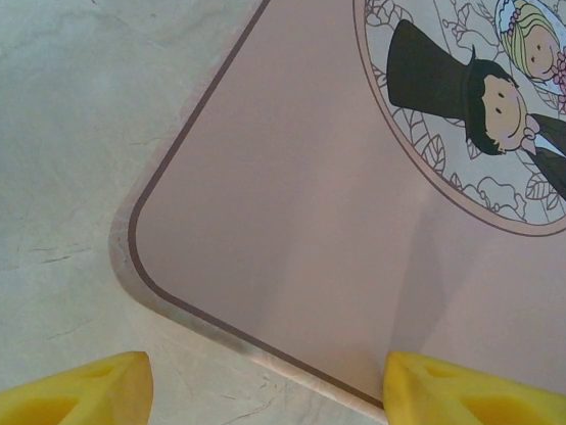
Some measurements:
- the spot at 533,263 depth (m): 0.141
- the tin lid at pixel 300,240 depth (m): 0.104
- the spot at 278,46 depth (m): 0.114
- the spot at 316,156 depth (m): 0.114
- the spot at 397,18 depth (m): 0.138
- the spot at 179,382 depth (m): 0.154
